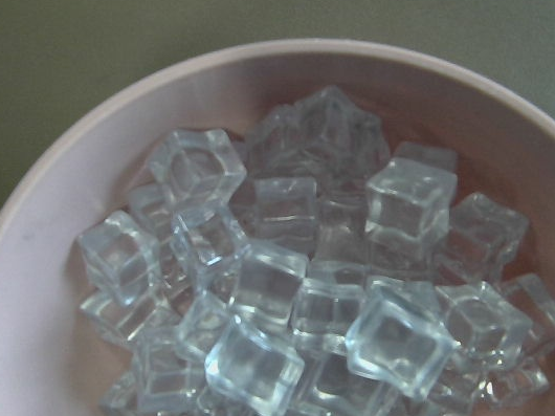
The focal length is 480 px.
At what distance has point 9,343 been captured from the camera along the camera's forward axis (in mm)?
154

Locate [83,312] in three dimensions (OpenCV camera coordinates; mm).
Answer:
(-74, 40, 185)

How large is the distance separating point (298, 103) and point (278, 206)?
3.7cm

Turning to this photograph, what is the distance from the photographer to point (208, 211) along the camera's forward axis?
168mm

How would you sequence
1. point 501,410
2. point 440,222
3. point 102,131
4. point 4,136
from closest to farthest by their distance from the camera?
point 102,131
point 440,222
point 501,410
point 4,136

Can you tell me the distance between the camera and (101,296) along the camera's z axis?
18.3cm

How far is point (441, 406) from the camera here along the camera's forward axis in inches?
6.63

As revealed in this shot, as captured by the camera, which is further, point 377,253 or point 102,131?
point 377,253

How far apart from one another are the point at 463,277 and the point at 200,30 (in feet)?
0.508

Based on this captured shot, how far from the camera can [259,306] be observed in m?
0.165

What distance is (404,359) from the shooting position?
13.9 centimetres

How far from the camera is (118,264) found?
17.1 centimetres

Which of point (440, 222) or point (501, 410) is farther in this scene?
point (501, 410)

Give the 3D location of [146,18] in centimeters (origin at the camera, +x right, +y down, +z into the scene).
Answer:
(-6.0, -8.7, 22.5)

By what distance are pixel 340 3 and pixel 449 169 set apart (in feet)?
0.313

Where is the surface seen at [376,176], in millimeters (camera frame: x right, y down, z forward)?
(32, -10, 154)

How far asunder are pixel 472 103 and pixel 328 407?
110 mm

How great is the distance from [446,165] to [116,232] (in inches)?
4.70

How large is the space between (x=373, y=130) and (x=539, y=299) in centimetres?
8.4

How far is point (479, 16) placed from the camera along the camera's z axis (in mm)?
211

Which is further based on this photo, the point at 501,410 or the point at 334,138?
the point at 501,410

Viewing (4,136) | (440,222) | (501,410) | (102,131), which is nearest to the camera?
(102,131)

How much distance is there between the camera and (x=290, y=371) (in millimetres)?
155
